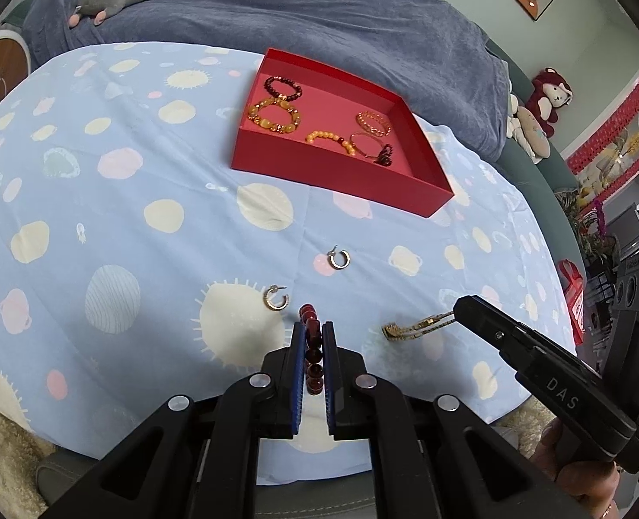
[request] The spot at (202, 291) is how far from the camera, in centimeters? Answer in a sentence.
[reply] The z-distance from the camera to the spot at (202, 291) is 17 cm.
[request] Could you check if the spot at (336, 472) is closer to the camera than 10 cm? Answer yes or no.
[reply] no
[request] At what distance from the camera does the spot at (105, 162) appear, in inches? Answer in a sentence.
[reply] In this image, the depth of the spot at (105, 162) is roughly 7 in.
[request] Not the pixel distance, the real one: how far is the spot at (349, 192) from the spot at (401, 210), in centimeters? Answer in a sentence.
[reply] distance from the spot at (349, 192) to the spot at (401, 210) is roughly 7 cm
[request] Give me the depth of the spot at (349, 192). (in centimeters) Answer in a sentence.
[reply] The distance from the camera to the spot at (349, 192) is 27 cm.
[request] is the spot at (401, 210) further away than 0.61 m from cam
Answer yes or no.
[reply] no
